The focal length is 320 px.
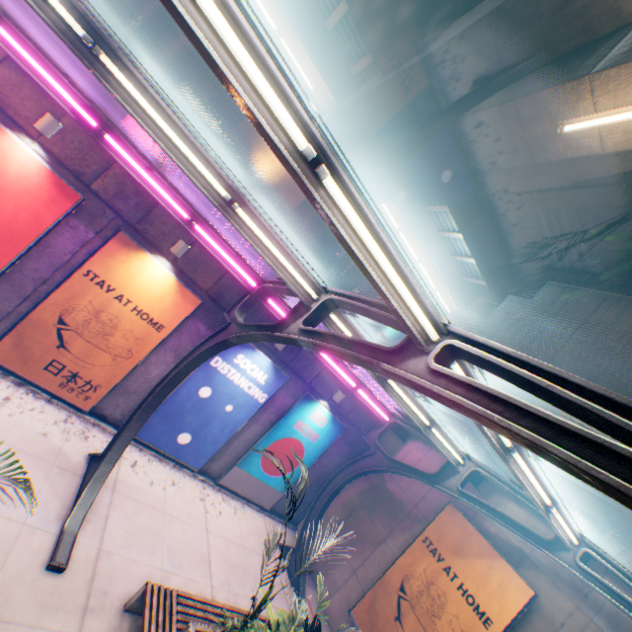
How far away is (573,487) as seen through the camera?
873 cm

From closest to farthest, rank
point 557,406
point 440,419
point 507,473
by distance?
point 557,406, point 507,473, point 440,419

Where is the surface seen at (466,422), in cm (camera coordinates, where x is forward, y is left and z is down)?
(1174, -560, 394)

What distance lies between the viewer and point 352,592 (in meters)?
10.3

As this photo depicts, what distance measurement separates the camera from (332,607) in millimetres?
10391

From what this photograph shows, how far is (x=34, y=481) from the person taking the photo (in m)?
6.39

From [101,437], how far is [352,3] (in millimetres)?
14439

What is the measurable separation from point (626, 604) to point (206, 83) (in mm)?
33323

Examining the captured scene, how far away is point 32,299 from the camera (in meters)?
7.64

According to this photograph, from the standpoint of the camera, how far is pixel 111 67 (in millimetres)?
3941

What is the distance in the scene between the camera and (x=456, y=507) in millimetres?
9391

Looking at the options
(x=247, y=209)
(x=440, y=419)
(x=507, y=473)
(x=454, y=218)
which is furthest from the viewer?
(x=454, y=218)

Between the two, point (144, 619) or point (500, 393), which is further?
point (144, 619)

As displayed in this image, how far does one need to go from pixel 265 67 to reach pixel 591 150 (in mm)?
7078

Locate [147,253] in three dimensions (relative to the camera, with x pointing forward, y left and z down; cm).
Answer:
(815, 434, -162)

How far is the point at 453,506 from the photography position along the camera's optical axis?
30.9 ft

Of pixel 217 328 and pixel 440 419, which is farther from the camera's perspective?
pixel 440 419

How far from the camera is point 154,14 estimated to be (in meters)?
22.3

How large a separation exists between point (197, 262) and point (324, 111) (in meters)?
10.5

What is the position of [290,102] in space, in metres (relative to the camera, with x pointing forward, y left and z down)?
(2.28, 0.18, -1.54)

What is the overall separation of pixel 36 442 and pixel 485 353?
30.2 ft

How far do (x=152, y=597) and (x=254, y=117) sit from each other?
7929 millimetres

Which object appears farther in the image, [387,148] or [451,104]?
[387,148]
